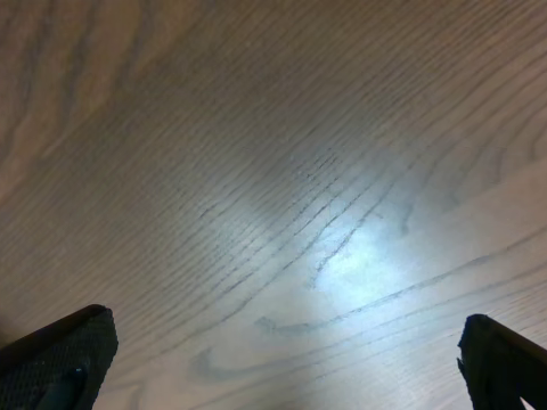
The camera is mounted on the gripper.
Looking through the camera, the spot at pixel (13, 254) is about 26.1 centimeters away.
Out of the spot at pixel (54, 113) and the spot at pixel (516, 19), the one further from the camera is the spot at pixel (54, 113).
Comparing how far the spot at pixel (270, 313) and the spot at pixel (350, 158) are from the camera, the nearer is the spot at pixel (350, 158).
